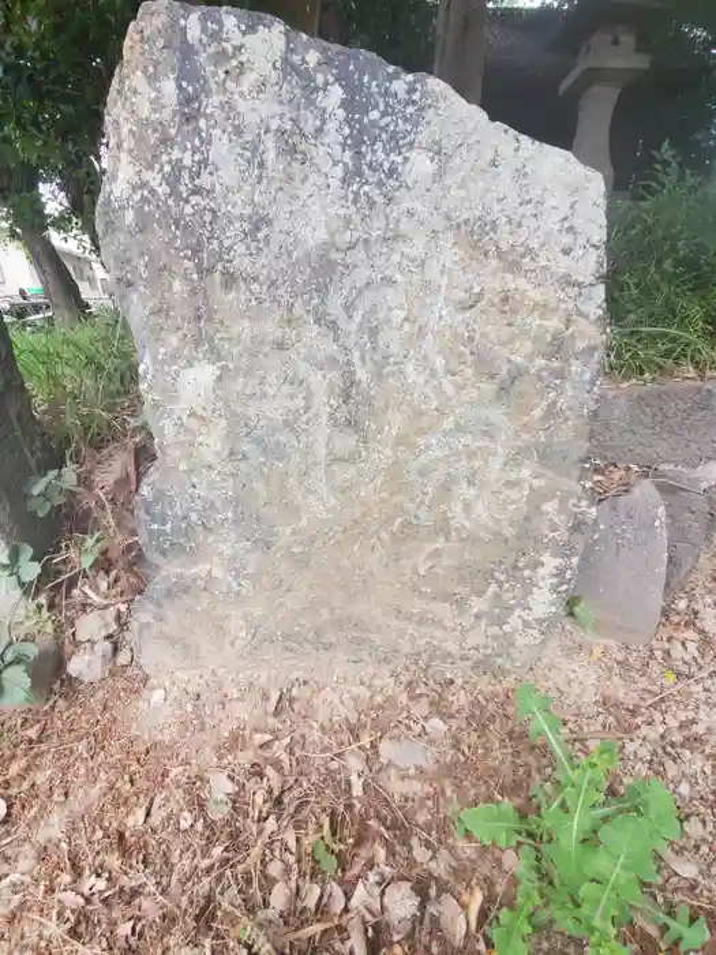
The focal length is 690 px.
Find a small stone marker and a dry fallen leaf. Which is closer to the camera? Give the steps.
Small stone marker: at (626, 565), depth ≈ 123.1 cm
Dry fallen leaf: at (400, 909), depth ≈ 91.0 cm
Compare the depths: 91.0 < 123.1
Closer: dry fallen leaf
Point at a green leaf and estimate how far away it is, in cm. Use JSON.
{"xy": [544, 726], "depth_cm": 98.5}
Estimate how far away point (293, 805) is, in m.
1.01
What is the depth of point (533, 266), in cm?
89.3
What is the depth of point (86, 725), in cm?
113.0
